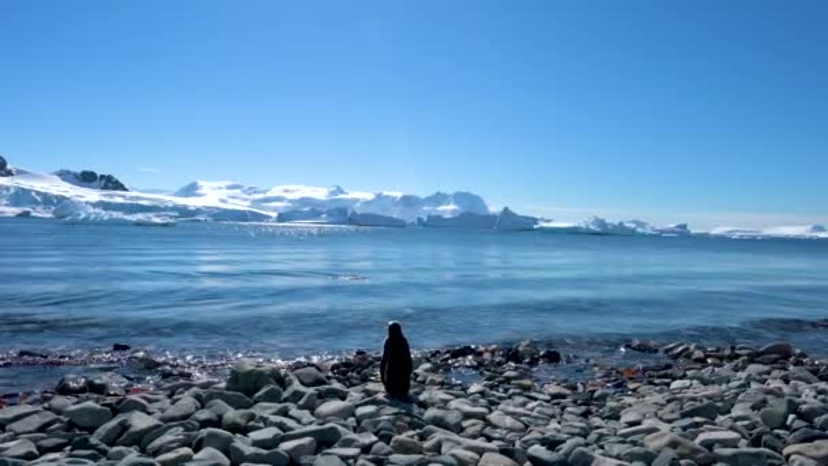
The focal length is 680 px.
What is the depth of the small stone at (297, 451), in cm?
711.3
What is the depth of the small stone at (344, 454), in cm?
711.1
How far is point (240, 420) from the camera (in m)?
7.965
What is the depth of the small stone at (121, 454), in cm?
705.9
